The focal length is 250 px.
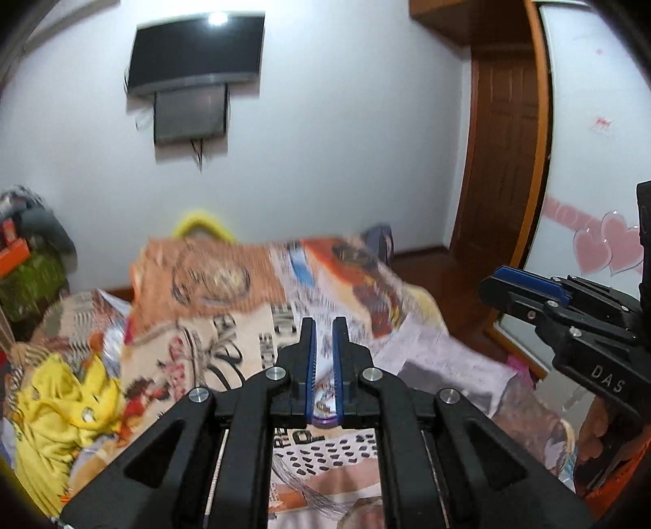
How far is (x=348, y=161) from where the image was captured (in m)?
1.520

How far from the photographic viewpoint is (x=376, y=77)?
4.281 feet

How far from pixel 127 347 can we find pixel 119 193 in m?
1.067

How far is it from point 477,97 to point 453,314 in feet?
5.909

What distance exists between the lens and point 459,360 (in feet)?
1.270

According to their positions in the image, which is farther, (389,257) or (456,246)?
(456,246)

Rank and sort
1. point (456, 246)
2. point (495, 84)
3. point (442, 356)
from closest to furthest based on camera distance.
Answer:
point (442, 356) → point (495, 84) → point (456, 246)

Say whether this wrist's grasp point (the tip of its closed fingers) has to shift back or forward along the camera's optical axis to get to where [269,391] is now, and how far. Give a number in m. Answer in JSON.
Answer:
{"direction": "back", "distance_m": 0.058}

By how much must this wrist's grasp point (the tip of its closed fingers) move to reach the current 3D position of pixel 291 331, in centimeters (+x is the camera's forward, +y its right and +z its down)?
(31.5, -6.4, 9.2)

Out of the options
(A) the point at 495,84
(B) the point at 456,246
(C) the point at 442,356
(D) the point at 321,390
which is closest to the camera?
(D) the point at 321,390

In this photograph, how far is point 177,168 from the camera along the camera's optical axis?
3.664 ft

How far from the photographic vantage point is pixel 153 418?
265 mm

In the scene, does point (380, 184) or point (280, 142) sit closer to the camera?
point (280, 142)

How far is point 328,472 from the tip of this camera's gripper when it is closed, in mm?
237

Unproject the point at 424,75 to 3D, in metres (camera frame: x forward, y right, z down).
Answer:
(1.406, 0.754, -1.431)

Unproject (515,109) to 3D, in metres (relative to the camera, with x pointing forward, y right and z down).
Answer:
(1.212, 1.438, -1.162)

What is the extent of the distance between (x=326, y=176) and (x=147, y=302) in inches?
50.31

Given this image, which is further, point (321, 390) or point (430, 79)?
point (430, 79)

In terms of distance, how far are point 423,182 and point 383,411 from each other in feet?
6.818

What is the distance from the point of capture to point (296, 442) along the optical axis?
266mm

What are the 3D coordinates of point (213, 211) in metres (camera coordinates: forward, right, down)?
(1.316, -0.648, -0.294)

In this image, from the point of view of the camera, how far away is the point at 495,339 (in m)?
1.171

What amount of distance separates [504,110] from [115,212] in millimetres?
2769

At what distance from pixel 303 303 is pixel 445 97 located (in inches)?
80.86

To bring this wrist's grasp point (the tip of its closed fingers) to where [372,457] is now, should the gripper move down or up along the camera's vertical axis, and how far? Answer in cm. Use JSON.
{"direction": "down", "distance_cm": 21.5}

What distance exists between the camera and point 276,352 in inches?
15.83

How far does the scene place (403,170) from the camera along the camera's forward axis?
5.647 ft
